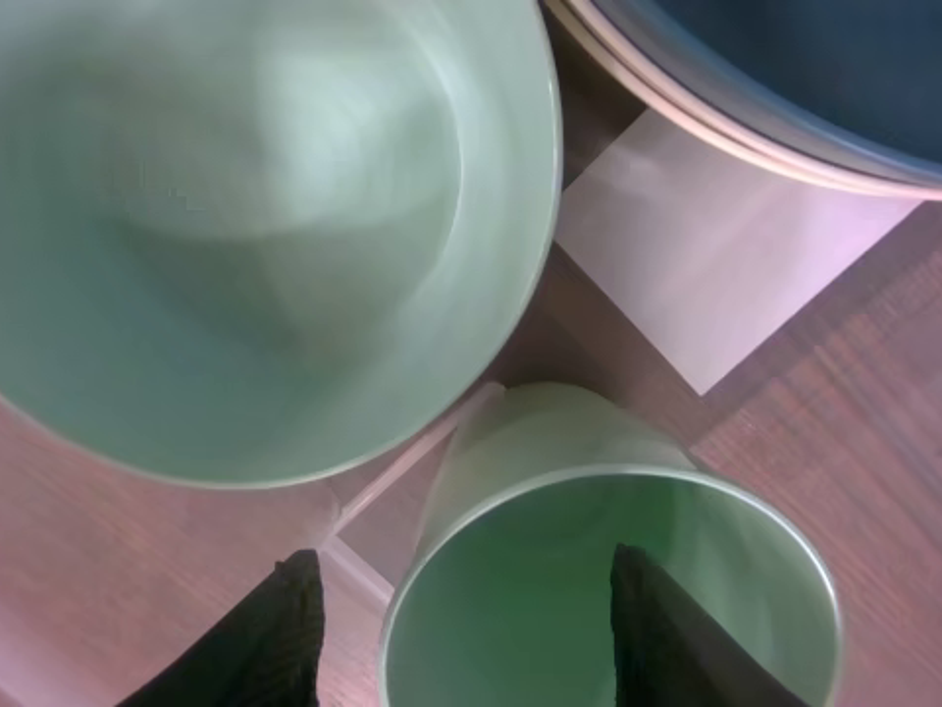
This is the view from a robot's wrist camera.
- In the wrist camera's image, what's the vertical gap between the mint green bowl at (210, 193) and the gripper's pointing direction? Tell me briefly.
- Move 4.2 cm up.
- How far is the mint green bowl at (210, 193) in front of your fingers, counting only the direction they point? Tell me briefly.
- Something like 8.2 cm.
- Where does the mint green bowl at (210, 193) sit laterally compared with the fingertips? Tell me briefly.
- Roughly 5.8 cm to the left.
